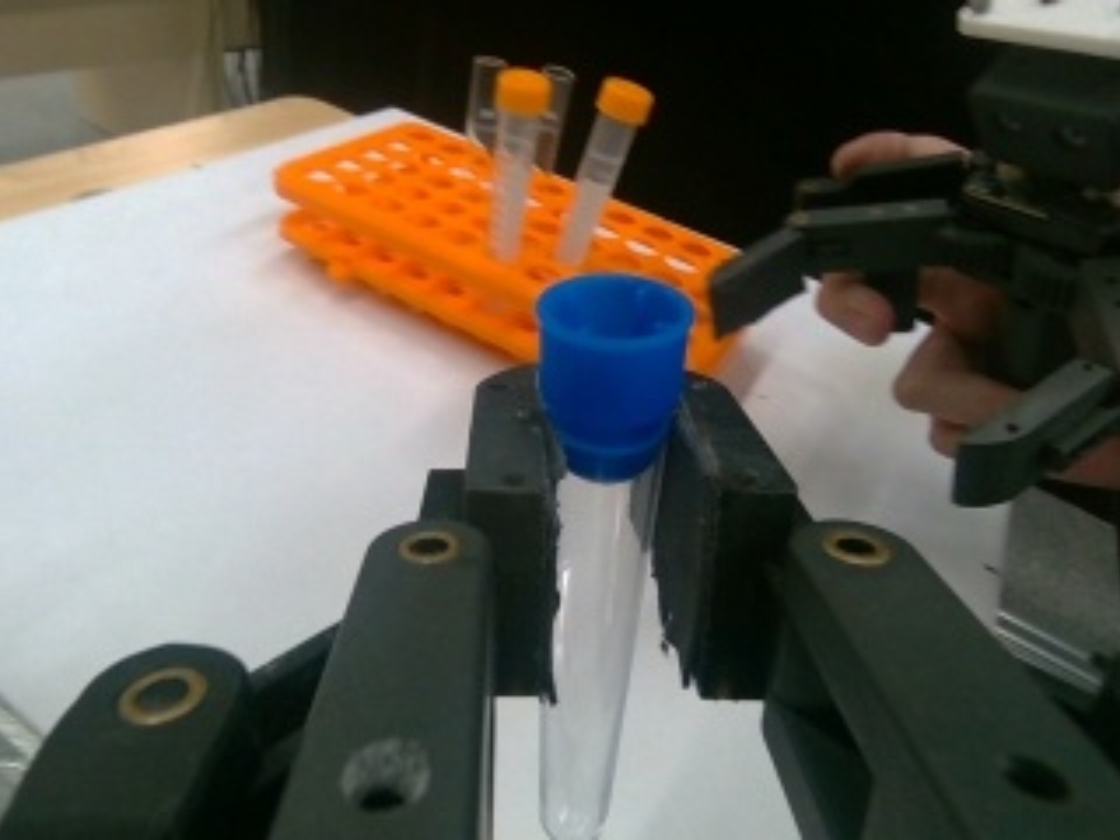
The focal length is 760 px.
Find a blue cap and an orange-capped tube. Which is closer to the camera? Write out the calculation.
Blue cap: pixel (614, 316), depth ≈ 9.9 cm
Orange-capped tube: pixel (519, 82), depth ≈ 29.8 cm
Compare the depths: 9.9 < 29.8
Closer to the camera: blue cap
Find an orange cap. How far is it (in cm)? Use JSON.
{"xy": [624, 99], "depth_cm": 31.1}
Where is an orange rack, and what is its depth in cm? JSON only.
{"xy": [390, 190], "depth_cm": 39.1}
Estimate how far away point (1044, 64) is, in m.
0.197
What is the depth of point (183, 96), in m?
1.692
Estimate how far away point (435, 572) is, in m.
0.070
